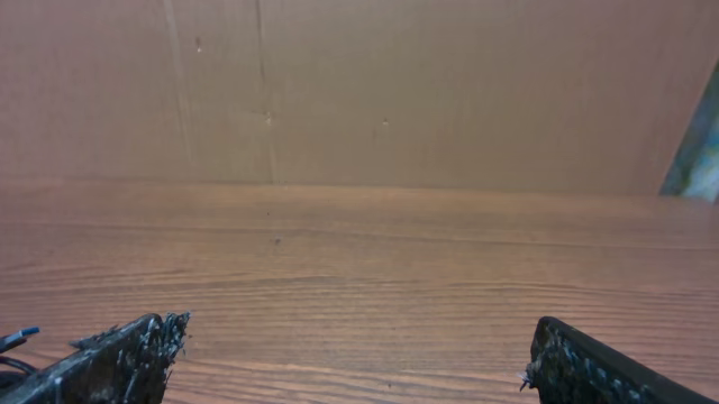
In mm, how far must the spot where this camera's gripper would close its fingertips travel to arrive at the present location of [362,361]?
234

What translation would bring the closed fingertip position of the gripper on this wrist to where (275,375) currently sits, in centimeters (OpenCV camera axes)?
(-6.5, 10.7, 19.8)

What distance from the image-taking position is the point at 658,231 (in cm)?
50.4

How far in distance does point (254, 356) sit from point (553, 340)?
0.28 meters

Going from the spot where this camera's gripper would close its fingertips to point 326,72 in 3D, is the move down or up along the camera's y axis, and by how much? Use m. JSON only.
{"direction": "up", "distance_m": 0.234}

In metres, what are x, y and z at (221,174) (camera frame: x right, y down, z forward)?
(-0.239, -0.045, 0.647)

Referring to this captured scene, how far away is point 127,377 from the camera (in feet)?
0.25

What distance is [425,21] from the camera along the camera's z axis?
0.53m

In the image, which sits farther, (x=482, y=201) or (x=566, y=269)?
(x=482, y=201)

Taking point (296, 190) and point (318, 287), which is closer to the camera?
point (318, 287)

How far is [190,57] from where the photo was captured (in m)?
0.57

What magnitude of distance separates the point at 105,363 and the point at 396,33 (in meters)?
0.56

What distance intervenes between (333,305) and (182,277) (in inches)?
6.95

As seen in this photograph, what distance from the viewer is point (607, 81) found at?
55.0cm

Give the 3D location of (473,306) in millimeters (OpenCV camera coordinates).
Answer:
(118, 108, 366)

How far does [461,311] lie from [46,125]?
2.412ft

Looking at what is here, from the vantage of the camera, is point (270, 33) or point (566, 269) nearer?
point (566, 269)

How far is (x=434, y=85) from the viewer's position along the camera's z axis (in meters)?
0.57

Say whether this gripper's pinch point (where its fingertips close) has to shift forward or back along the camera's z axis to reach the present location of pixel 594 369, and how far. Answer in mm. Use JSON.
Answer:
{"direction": "back", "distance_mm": 24}

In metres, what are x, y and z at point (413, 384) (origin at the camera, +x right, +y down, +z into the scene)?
(0.045, 0.146, 0.286)

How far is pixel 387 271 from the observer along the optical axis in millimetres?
419

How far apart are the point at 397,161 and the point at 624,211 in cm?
36.1

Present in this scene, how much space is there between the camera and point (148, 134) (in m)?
0.62

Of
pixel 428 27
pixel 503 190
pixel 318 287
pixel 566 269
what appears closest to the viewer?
pixel 318 287

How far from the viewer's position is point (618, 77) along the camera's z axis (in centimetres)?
54.6

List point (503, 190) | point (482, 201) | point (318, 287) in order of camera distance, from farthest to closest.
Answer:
1. point (503, 190)
2. point (482, 201)
3. point (318, 287)

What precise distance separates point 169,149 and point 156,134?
0.105 feet
